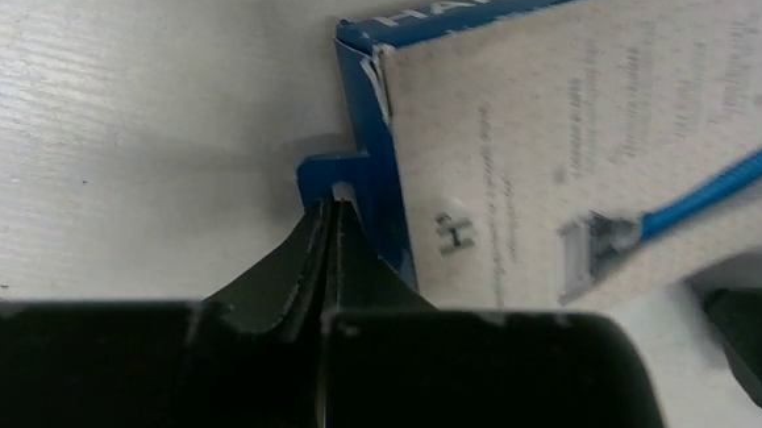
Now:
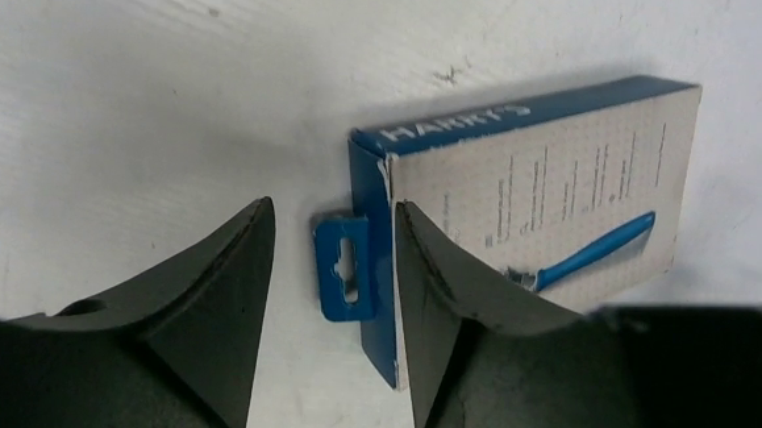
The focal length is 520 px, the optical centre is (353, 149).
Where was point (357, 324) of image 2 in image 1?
hidden
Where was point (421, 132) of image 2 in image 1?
[438, 11]
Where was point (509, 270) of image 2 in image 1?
[595, 217]
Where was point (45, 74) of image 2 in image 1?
out of view
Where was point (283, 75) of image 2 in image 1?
out of view
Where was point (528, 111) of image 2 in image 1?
out of view
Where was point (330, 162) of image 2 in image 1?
[315, 70]
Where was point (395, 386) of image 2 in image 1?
hidden
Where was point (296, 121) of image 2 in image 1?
[253, 12]
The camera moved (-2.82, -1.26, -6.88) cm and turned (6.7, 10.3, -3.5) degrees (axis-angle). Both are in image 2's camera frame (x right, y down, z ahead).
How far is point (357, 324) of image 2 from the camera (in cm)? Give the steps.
In image 1: hidden, so can't triangulate
Depth by eye ≈ 25.2 cm
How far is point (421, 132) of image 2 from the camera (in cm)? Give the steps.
In image 1: (438, 11)
Lens distortion: small
With the camera's turn undone = (438, 11) rotated by (-6.7, -10.3, 3.5) degrees = (349, 78)
Shift in x = 349 - 421 = -72 px
Pixels from centre = 349 - 353 = -4 px
Depth = (focal length · move right - pixels from centre · move ahead) / shift = (520 · (-2.82) - (-4) · (-6.88)) / (-72) = (-1466.4 - 27.52) / (-72) = -1493.92 / (-72) = 20.7 cm
